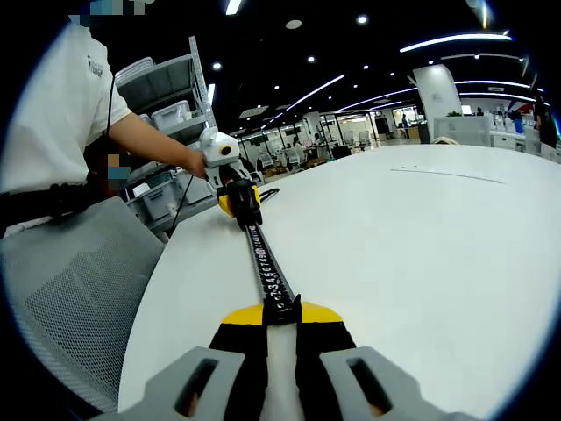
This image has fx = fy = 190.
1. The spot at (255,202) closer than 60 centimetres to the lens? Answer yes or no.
Yes.
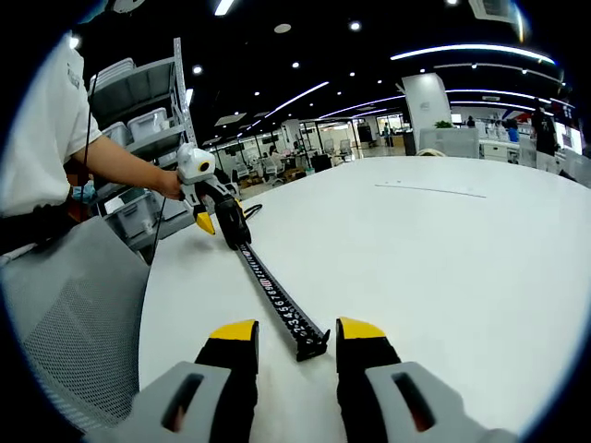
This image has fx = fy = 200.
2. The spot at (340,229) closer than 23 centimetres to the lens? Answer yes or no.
No.
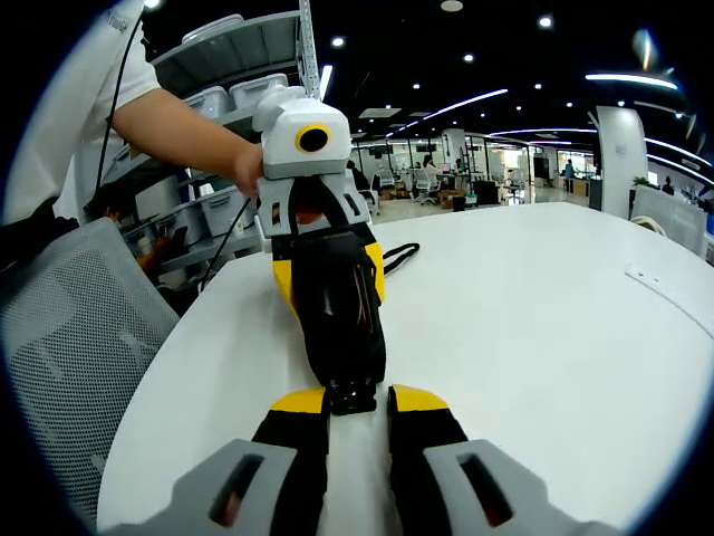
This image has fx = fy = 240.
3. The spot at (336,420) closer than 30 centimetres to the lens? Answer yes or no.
Yes.
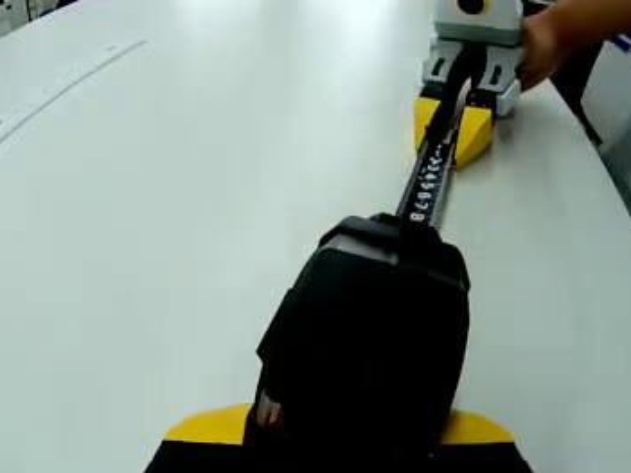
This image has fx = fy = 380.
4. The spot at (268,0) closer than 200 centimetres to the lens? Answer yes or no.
Yes.
